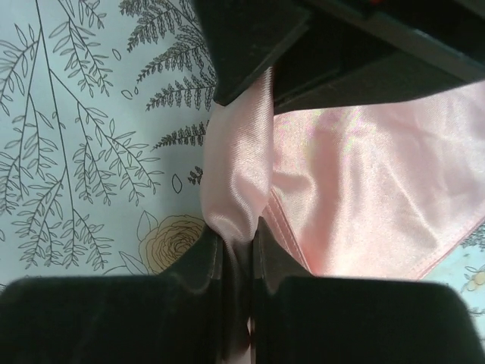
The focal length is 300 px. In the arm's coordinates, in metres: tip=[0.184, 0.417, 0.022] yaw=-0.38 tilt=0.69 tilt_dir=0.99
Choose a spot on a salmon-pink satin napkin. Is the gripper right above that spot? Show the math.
Salmon-pink satin napkin: pixel (367, 191)
Spot straight below the gripper: (238, 219)
Error right in the picture ≈ 0.071 m
Error up in the picture ≈ 0.012 m
Picture right, in the arm's axes = (cos(yaw), sin(yaw)) = (cos(-0.38), sin(-0.38)) = (0.929, -0.371)
Picture up, in the arm's axes = (-sin(yaw), cos(yaw)) = (0.371, 0.929)
Move = error right × picture right + error up × picture up = 0.071 × (0.929, -0.371) + 0.012 × (0.371, 0.929) = (0.070, -0.015) m
Target = tip + move = (0.184, 0.417) + (0.070, -0.015) = (0.254, 0.402) m
Length of the move = √(0.070² + (-0.015)²) = 0.072 m
Lined up (within 0.02 m)? 0.072 ≥ 0.02, so no
